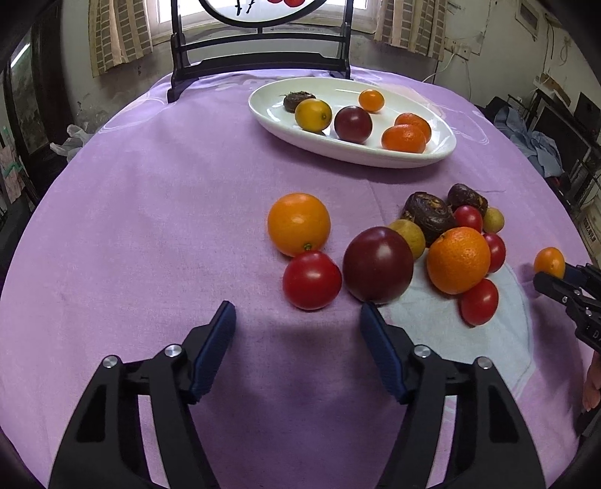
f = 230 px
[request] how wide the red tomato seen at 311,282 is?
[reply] roughly 2.9 centimetres
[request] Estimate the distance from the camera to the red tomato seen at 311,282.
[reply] Around 10.9 centimetres.
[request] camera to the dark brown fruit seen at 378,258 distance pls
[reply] That's 10.7 centimetres.
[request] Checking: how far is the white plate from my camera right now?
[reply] The camera is 24.8 centimetres from the white plate.
